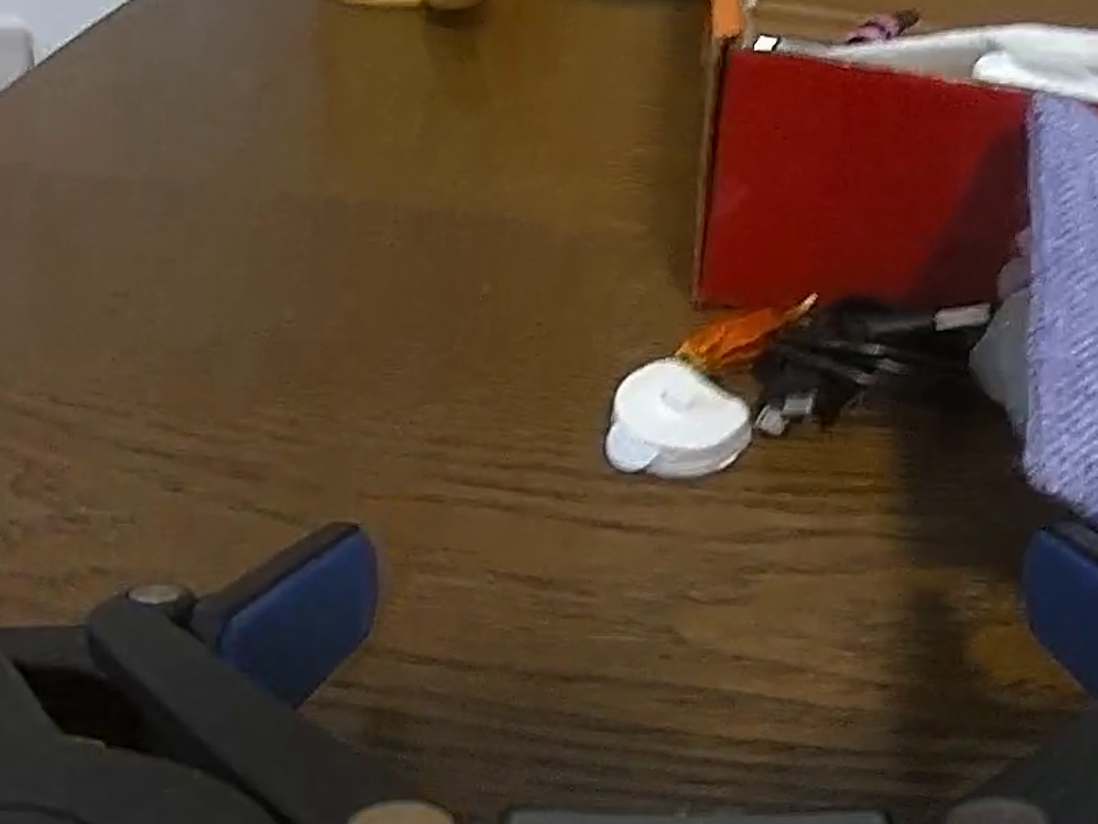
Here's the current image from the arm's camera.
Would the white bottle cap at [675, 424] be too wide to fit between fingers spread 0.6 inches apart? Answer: Yes.
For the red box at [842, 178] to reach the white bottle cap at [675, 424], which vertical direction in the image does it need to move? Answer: down
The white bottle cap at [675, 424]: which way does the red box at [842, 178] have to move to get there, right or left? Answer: left
